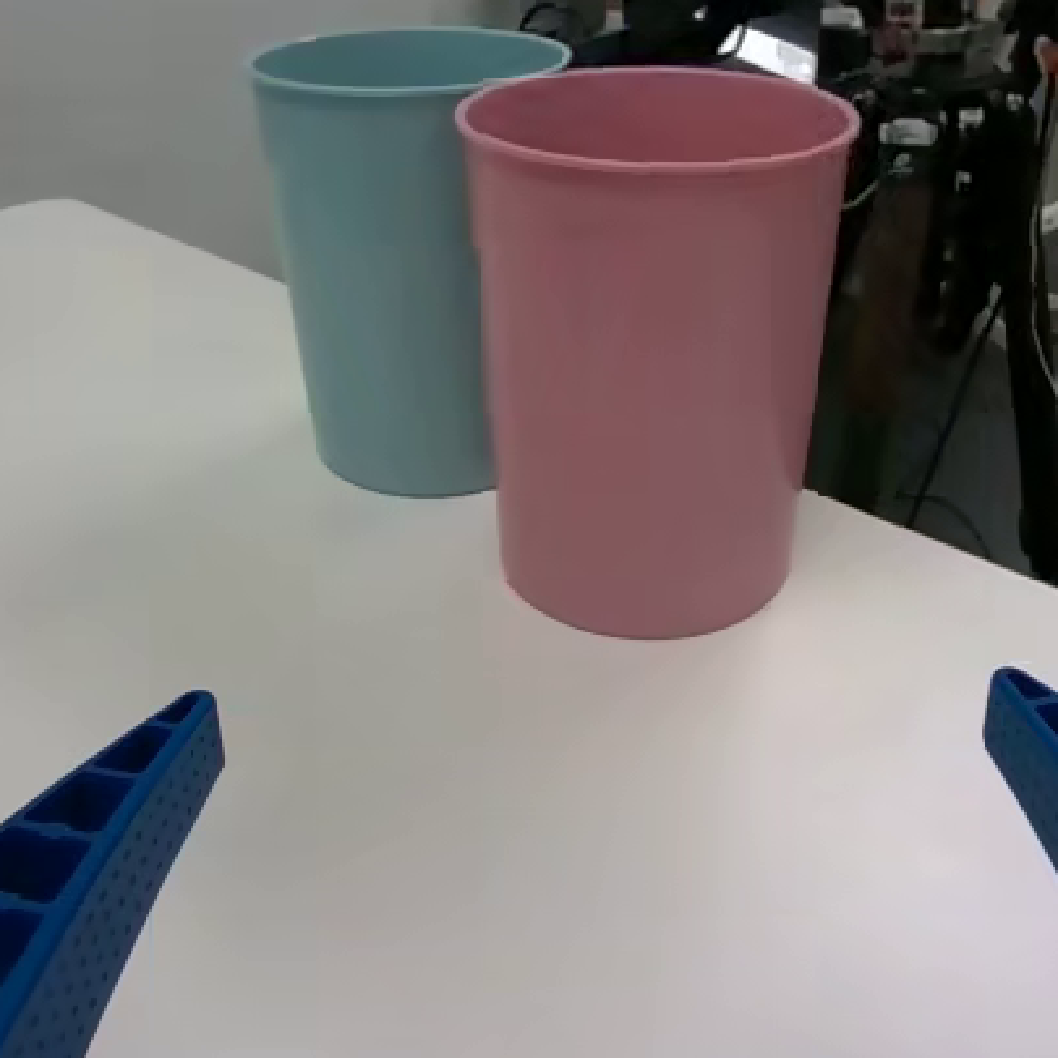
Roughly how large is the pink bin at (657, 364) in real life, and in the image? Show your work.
True span ≈ 26.7 cm
Opposite edges: (657, 69), (657, 638)
Span in the image = 638 − 69 = 569 px
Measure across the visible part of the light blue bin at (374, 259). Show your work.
True span ≈ 26.0 cm
Opposite edges: (336, 475), (415, 30)
Span in the image = √((415 − 336)² + (475 − 30)²) = 452 px
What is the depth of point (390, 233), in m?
0.486
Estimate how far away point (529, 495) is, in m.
0.454
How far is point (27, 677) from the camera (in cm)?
44.5
